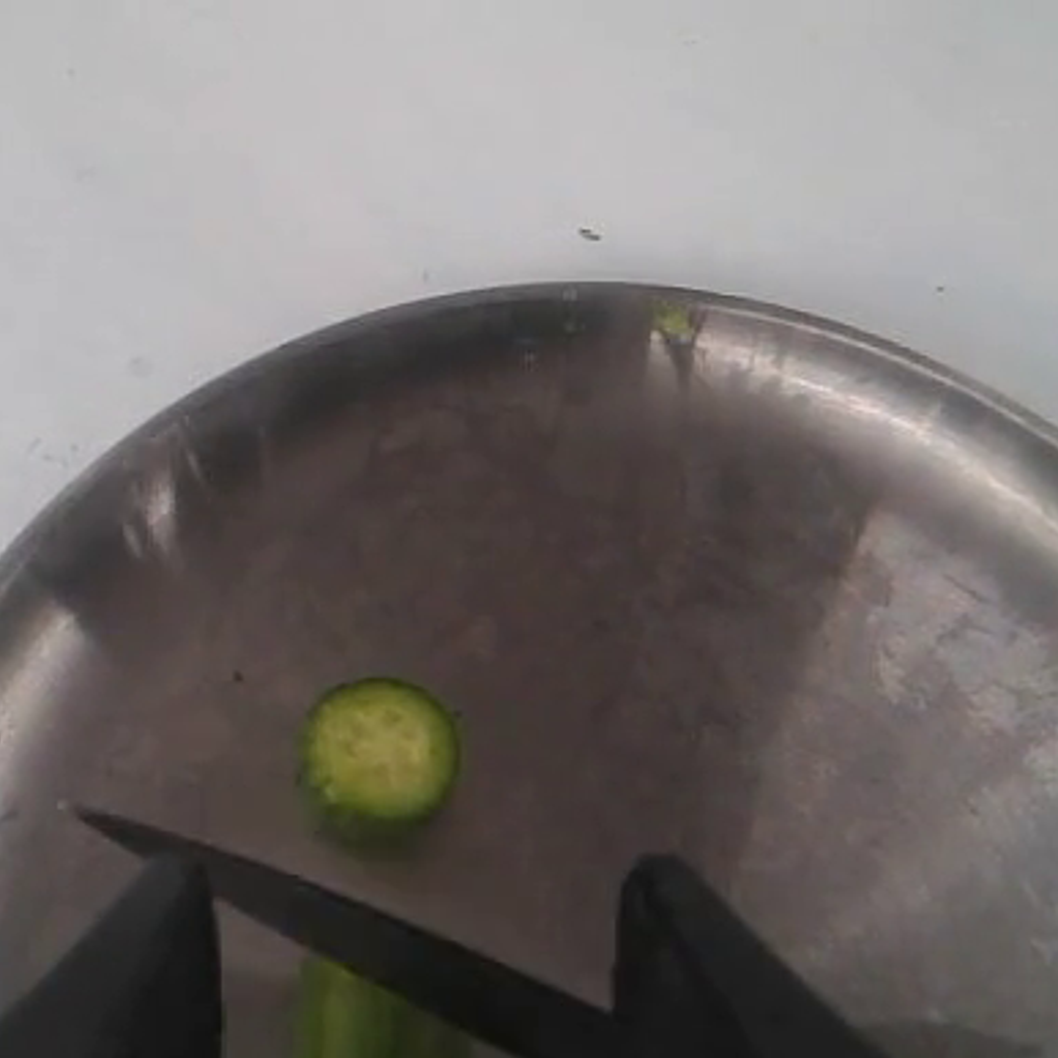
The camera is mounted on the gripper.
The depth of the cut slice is 20.4 centimetres.
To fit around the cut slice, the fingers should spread 2.5 centimetres.
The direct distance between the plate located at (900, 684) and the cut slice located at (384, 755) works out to 9.9 centimetres.
